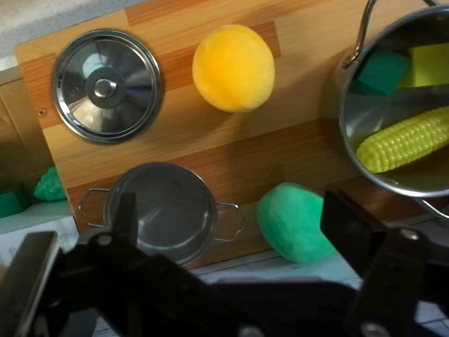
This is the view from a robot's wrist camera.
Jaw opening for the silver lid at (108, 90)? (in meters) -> 0.11 m
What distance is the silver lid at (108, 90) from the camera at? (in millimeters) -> 330 mm
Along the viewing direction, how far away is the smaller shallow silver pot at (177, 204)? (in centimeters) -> 36 cm
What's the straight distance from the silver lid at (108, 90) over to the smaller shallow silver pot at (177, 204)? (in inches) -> 5 in
